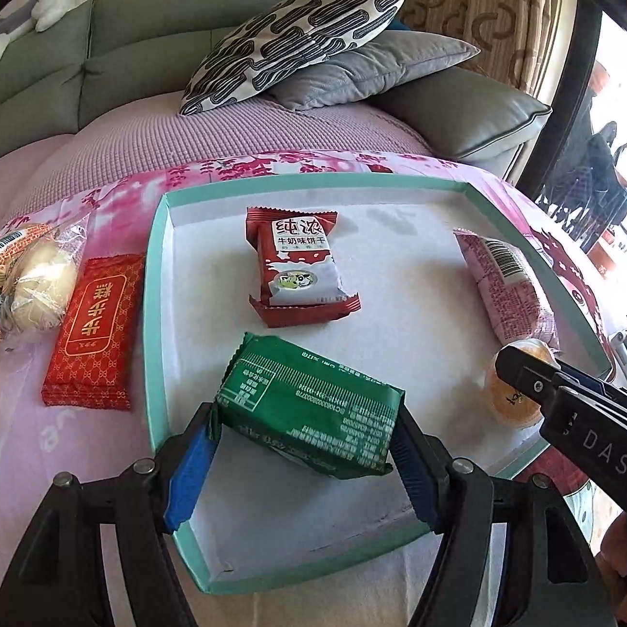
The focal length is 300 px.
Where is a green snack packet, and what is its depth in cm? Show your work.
Position in the image: (311, 410)
Endpoints: (224, 373), (390, 444)
Apparent size = √((390 − 224)² + (444 − 373)²) = 181 px
True size ≈ 6.5 cm
Distance = focal length × true size / apparent size = 300 × 6.5 / 181 = 10.8 cm
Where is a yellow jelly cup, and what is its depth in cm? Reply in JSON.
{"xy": [511, 391], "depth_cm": 12.1}
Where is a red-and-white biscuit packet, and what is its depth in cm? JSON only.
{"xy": [297, 265], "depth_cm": 14.9}
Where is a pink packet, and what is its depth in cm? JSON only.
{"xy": [509, 290], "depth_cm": 15.7}
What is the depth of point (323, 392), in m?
0.10
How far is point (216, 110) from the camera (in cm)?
34.5
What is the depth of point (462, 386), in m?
0.15
